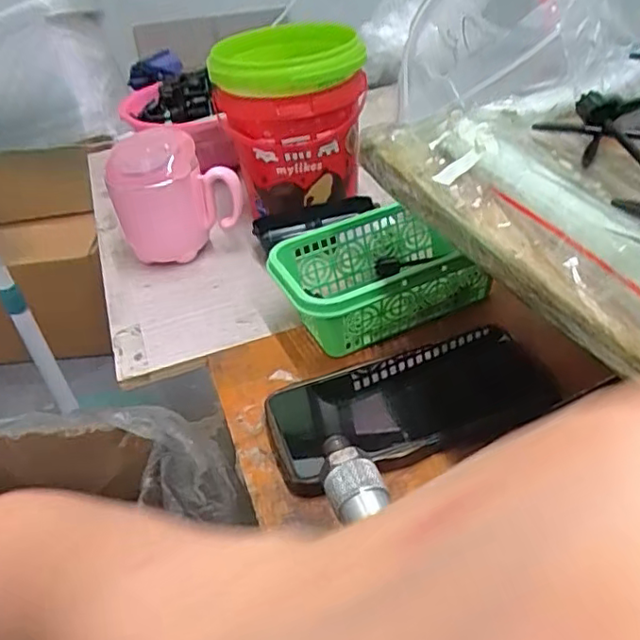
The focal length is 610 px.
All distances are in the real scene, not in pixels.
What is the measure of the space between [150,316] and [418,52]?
0.314 meters

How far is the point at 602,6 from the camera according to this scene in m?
0.318

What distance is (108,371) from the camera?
1.545 meters

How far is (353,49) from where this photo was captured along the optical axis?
492 millimetres

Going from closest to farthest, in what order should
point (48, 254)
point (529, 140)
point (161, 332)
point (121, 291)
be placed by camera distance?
point (529, 140) → point (161, 332) → point (121, 291) → point (48, 254)

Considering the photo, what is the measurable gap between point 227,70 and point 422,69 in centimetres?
16.9

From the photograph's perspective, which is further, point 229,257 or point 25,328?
point 25,328

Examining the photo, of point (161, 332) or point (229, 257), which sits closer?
point (161, 332)

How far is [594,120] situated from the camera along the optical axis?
298 mm

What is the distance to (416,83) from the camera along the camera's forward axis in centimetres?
54.0

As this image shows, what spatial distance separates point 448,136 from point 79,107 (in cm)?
141.6

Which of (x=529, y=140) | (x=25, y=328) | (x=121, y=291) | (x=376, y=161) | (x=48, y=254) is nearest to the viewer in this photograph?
(x=529, y=140)

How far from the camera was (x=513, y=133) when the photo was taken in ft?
1.037

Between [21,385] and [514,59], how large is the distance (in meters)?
1.664

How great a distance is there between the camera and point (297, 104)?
0.495 m

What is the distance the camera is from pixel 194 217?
528 millimetres

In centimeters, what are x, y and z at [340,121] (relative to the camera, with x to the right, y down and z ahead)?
(1.7, -16.8, 51.7)

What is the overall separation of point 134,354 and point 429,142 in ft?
0.855

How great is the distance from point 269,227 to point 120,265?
0.147 meters

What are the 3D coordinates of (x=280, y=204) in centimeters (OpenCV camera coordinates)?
(-3.6, -10.6, 56.2)

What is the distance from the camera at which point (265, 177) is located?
0.548m

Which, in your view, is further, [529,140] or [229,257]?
[229,257]

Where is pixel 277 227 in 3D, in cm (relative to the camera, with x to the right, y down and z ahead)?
(-3.9, -8.4, 55.8)
